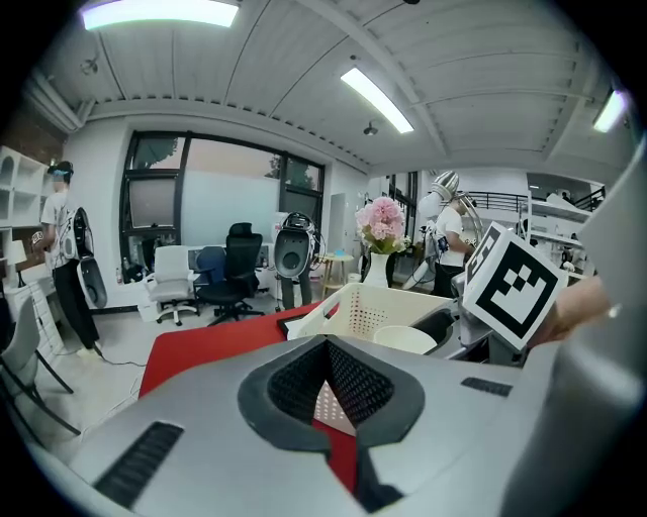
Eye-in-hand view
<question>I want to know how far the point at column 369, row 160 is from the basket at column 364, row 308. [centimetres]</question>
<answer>389.3</answer>
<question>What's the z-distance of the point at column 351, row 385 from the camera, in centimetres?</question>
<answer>7.9</answer>
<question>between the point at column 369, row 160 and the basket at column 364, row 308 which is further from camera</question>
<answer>point at column 369, row 160</answer>
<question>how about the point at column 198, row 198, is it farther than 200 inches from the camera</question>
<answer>no</answer>
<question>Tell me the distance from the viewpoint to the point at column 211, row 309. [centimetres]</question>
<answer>171.4</answer>
